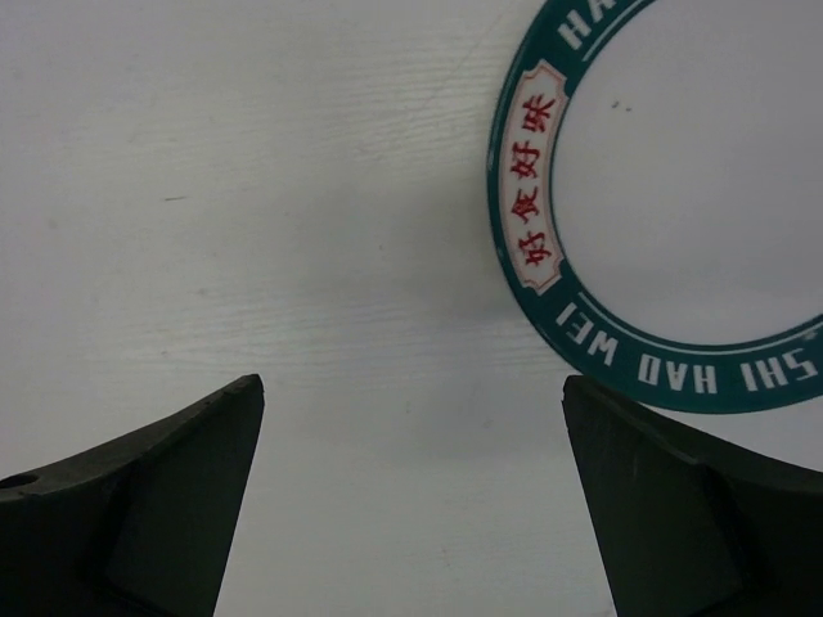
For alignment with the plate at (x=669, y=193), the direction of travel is right.
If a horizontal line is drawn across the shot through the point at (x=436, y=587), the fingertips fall above it.
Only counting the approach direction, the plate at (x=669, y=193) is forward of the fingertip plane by 0.093 metres.
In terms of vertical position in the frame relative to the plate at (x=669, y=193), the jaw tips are further down.
